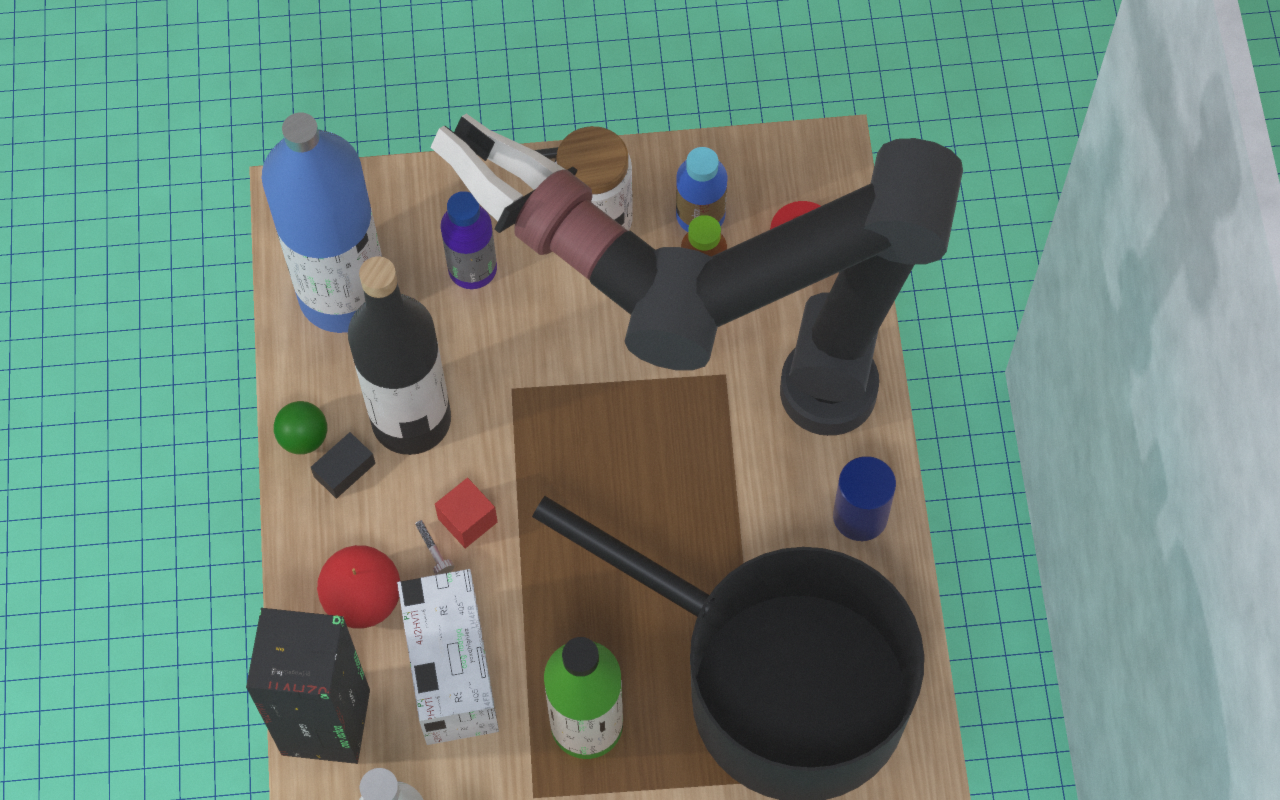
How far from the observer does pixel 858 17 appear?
327.3 cm

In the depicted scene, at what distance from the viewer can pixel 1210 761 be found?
2207 mm

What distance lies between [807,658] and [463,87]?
51.07 inches

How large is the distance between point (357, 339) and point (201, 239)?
3.642ft

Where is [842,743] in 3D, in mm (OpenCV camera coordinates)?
(180, 305, 2146)

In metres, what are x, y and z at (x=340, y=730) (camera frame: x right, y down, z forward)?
(-0.254, 0.280, 2.051)

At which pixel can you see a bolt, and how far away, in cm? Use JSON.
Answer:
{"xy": [434, 551], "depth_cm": 221.4}

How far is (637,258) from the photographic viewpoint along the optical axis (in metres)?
1.934

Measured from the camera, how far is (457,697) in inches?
82.33

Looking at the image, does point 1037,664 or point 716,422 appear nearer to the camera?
point 716,422

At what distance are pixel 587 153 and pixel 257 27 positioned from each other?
115.3cm

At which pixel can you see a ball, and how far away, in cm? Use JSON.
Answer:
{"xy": [300, 427], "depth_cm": 222.7}

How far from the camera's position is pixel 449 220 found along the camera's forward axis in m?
2.247

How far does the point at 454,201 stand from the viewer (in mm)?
2235

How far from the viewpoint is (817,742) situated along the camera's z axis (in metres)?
2.147

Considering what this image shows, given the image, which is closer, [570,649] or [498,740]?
[570,649]

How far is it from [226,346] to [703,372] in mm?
976

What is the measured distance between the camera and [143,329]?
3089 millimetres

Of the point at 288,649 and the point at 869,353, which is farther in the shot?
the point at 869,353
